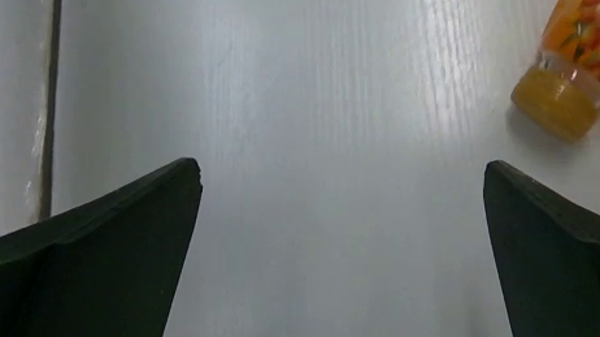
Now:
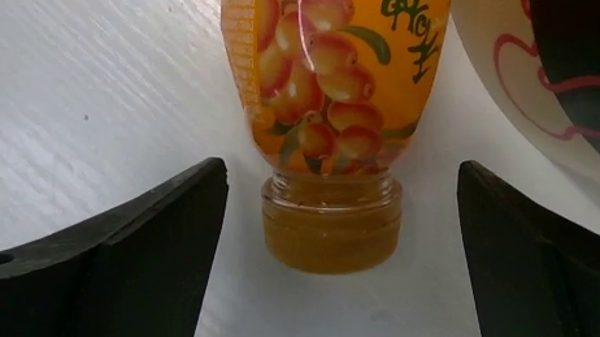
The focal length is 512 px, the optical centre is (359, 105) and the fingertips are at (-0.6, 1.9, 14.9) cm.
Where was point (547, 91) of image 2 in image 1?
out of view
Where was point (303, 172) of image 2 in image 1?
[567, 59]
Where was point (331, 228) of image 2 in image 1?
[565, 91]
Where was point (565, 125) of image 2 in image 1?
out of view
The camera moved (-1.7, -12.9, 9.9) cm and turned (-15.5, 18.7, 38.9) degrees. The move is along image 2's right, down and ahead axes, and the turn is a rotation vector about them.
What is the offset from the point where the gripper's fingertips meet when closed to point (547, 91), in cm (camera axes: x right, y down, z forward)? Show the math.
In image 1: out of view, so can't triangulate
Depth ≈ 13.3 cm
Right of the camera = (x − centre x) × depth ÷ focal length = (547 − 359) × 13.3 ÷ 512 = 4.9 cm
Down from the camera = (y − centre y) × depth ÷ focal length = (91 − 105) × 13.3 ÷ 512 = -0.4 cm
From the fingertips = (right, down, depth) − fingertips = (4.9, -0.4, 13.3) − (-0.6, 1.9, 14.9) = (5.5, -2.3, -1.6) cm
Between the fingers? no
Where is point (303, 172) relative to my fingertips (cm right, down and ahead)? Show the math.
In image 1: (567, 59)
Lens distortion: small
Without the rotation = (567, 59) rotated by (15.5, -18.7, -38.9) degrees = (288, -143)
Shift in y = -143 − 172 = -315 px
Pixels from centre = -143 − 105 = -248 px
Depth = (focal length × move down − pixels from centre × move ahead) ÷ shift = (512 × (-12.9) − (-248) × 9.9) ÷ (-315) = (-6604.8 − (-2455.2)) ÷ (-315) = -4149.6 ÷ (-315) = 13.2 cm
Right of the camera = (x − centre x) × depth ÷ focal length = (303 − 359) × 13.2 ÷ 512 = -1.4 cm
Down from the camera = (y − centre y) × depth ÷ focal length = (172 − 105) × 13.2 ÷ 512 = 1.7 cm
From the fingertips = (right, down, depth) − fingertips = (-1.4, 1.7, 13.2) − (-0.6, 1.9, 14.9) = (-0.8, -0.2, -1.7) cm
Between the fingers? maybe
